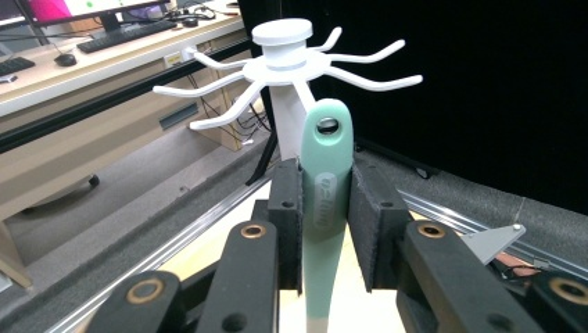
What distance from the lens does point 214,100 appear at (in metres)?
1.660

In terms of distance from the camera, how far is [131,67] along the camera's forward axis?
4.106 feet

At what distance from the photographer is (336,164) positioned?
103 millimetres

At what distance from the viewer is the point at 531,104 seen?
1.026m

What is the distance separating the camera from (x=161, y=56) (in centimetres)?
133.1

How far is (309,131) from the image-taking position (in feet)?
0.313

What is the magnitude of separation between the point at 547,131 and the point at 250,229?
133.7cm

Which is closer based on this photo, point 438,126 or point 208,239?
point 208,239

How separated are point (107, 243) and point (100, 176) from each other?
59.6 cm

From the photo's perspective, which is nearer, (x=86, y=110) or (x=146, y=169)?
(x=86, y=110)

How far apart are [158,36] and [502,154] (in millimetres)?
1600

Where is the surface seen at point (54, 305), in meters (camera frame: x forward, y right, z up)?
(1.208, -0.968, -0.563)

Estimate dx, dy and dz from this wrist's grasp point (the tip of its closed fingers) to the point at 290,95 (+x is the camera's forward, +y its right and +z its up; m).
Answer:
(0.023, -0.011, 0.040)

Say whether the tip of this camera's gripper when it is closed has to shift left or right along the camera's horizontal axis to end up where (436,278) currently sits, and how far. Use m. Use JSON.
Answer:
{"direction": "right", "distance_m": 0.018}

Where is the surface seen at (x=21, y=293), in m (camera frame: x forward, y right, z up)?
(1.252, -1.140, -0.529)

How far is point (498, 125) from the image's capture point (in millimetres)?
1139

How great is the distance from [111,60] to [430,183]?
5.080 ft

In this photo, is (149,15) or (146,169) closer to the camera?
(149,15)

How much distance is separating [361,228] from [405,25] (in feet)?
3.984

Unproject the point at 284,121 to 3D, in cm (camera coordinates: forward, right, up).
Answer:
(14.5, -0.4, 2.2)

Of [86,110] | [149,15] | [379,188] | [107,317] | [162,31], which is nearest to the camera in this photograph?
[107,317]

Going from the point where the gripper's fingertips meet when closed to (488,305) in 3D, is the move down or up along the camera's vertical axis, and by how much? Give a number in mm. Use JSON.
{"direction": "down", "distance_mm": 17}

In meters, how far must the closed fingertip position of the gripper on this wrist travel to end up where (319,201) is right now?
0.007

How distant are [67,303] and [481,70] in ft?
5.978

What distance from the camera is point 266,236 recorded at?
70mm

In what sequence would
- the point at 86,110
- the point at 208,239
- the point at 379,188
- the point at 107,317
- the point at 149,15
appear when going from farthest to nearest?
the point at 149,15 > the point at 86,110 > the point at 208,239 > the point at 379,188 > the point at 107,317

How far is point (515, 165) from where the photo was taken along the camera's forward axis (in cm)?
120.3
